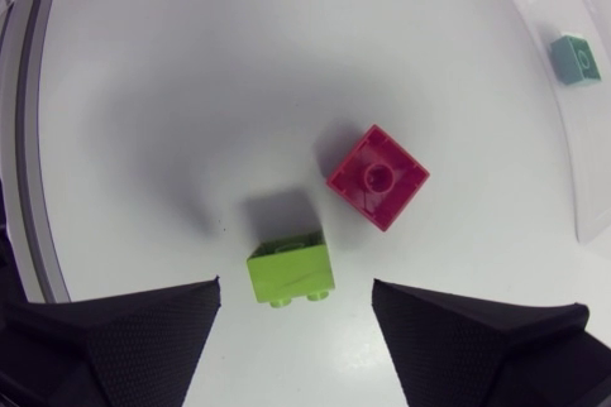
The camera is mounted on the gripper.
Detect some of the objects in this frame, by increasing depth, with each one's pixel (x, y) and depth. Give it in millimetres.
- green toy block: [281, 271], 109 mm
- red toy block: [378, 177], 118 mm

